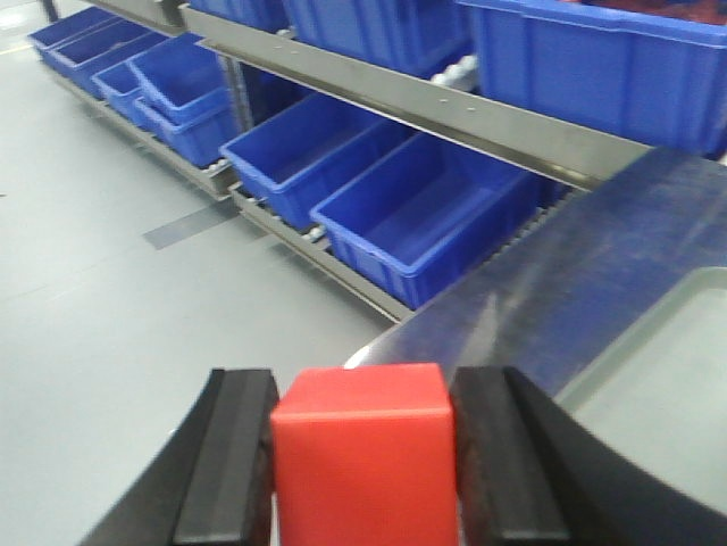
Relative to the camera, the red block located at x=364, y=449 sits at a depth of 101mm.
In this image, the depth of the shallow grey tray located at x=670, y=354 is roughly 425mm.
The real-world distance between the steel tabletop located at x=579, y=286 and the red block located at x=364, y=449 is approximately 442mm.
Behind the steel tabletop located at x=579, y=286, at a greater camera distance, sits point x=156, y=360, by 989mm.
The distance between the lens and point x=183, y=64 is 1978mm.
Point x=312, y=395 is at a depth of 110mm.
